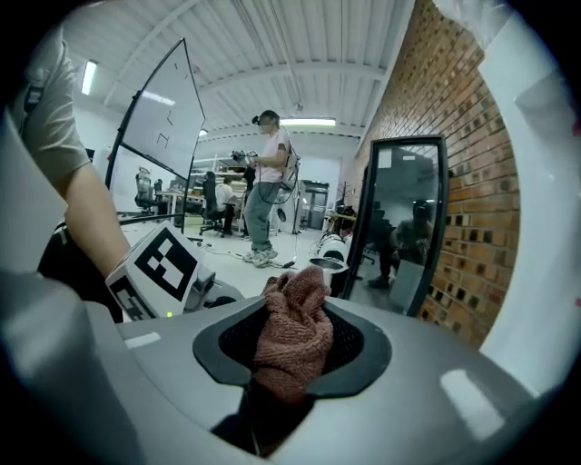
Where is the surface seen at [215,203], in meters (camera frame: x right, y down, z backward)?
(-1.404, -0.433, -2.266)

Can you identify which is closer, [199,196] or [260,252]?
[260,252]

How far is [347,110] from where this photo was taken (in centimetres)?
219.0

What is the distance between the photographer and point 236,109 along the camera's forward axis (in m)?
2.451

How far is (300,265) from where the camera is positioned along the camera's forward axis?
159.0 centimetres

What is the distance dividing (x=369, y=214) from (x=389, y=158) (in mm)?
311

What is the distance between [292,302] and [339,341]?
3.9 centimetres

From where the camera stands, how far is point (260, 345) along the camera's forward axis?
0.067 m

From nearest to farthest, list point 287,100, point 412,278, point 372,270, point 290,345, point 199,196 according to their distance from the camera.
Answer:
point 290,345 < point 412,278 < point 372,270 < point 287,100 < point 199,196

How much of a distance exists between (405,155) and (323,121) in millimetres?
2477

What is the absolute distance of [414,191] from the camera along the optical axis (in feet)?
1.568

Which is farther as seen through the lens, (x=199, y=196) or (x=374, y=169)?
(x=199, y=196)

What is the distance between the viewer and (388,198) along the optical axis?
0.567 m

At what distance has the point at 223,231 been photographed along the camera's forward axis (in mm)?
2583

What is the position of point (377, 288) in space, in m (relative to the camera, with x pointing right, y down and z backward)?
(0.412, 0.297, -0.577)

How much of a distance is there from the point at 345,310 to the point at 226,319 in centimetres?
6.8

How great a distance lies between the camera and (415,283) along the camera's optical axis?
1.464ft

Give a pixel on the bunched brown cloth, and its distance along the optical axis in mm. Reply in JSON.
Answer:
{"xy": [292, 318], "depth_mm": 78}
